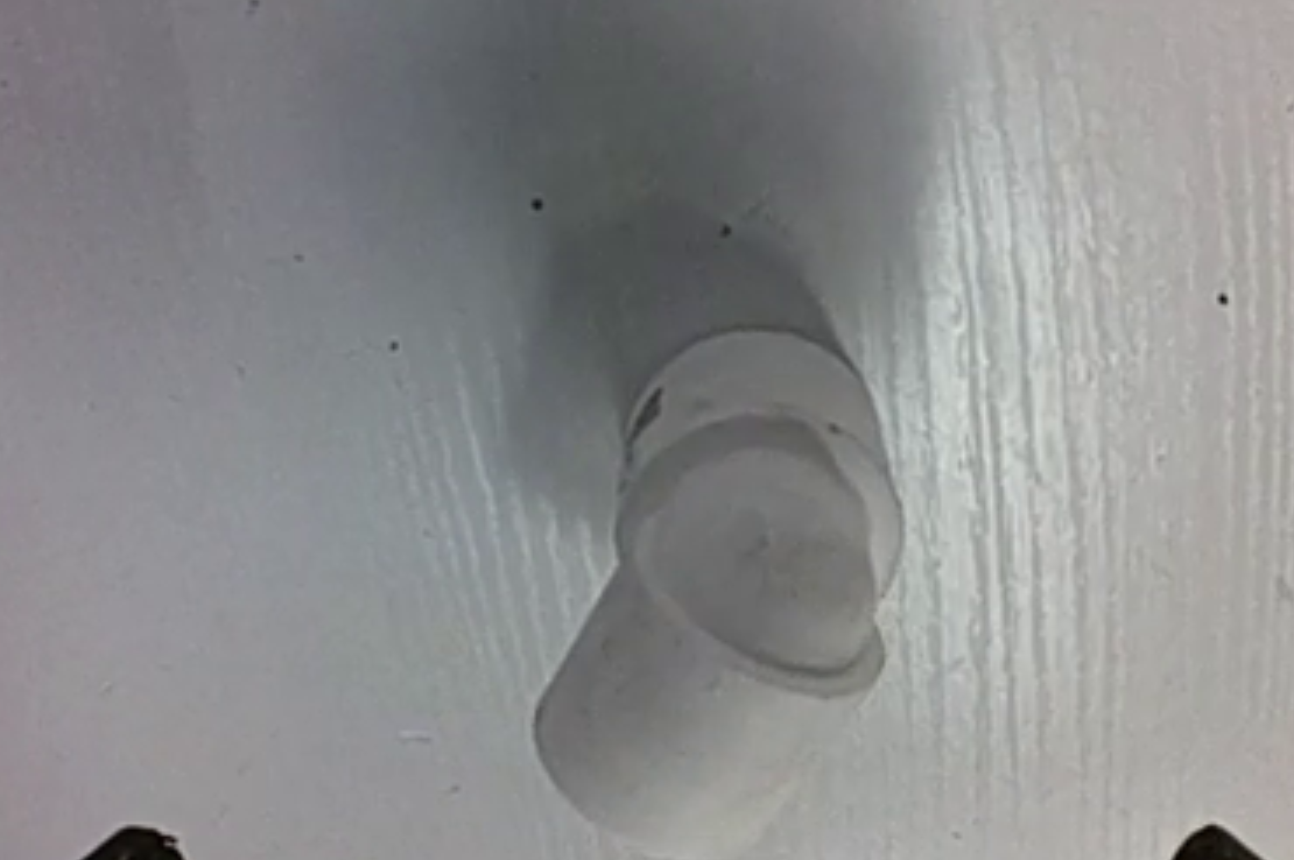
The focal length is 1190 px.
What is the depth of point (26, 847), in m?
0.212
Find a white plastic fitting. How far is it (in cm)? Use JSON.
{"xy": [725, 651], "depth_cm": 12.5}
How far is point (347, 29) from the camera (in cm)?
15.7
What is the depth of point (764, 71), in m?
0.157
